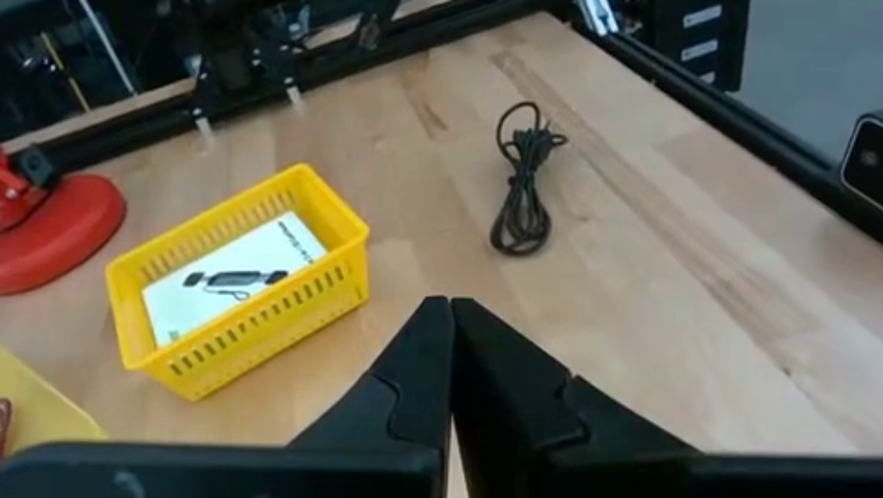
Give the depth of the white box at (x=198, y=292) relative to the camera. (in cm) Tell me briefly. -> The depth of the white box at (x=198, y=292) is 37.7 cm.
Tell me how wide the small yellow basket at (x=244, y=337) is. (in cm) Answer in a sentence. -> Width-wise, the small yellow basket at (x=244, y=337) comes in at 15.3 cm.
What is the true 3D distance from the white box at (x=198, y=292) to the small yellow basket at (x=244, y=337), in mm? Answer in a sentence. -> The straight-line distance between the white box at (x=198, y=292) and the small yellow basket at (x=244, y=337) is 58 mm.
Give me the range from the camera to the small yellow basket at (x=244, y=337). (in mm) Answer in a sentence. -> The small yellow basket at (x=244, y=337) is at a depth of 340 mm.
